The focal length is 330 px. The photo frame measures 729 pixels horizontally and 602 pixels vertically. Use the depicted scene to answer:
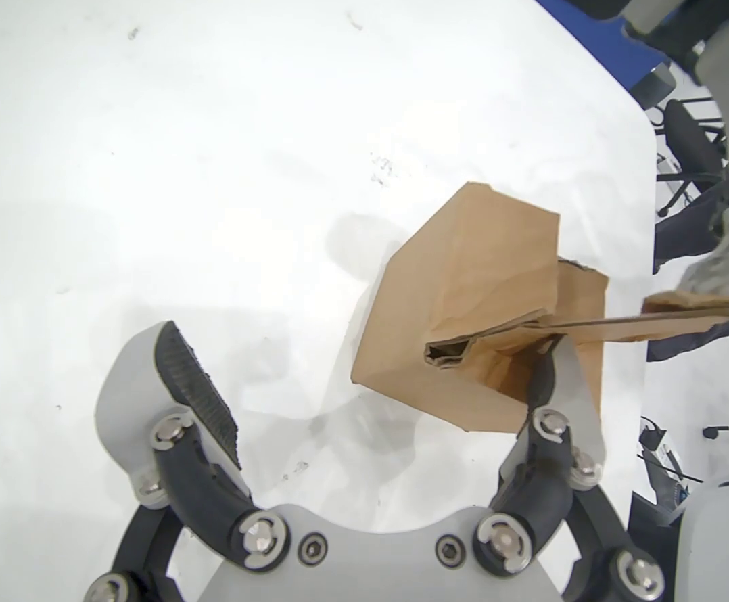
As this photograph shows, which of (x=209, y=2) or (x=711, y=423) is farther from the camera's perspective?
(x=711, y=423)

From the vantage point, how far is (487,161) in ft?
0.891

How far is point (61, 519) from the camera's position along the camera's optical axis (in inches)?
4.45

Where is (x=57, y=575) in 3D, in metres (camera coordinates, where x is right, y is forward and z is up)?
(-0.117, 0.106, -0.103)

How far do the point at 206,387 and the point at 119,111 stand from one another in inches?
6.66

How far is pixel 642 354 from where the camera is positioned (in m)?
0.271

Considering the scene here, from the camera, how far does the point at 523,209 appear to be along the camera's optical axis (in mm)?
126

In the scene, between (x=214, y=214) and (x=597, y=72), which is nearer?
(x=214, y=214)

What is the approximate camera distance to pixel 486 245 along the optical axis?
11.9cm

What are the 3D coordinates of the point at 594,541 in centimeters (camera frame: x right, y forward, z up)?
(5.2, 6.4, -5.4)

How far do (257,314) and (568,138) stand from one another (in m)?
0.363

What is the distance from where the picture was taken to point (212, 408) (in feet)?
0.296

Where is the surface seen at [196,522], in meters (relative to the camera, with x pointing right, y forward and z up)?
(-0.033, 0.059, -0.043)

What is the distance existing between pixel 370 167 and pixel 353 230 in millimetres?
52

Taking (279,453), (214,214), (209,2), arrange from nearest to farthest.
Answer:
(279,453)
(214,214)
(209,2)

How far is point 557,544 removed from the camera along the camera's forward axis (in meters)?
0.182

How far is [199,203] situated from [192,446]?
141mm

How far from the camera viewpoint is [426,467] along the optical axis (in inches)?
6.73

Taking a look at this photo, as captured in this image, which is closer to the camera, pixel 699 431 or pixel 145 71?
pixel 145 71

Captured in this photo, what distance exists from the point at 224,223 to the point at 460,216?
121mm

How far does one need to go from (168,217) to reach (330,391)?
0.119 meters

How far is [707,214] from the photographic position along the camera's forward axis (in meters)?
0.754

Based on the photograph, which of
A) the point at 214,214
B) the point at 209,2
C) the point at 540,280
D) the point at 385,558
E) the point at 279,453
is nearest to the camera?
the point at 385,558
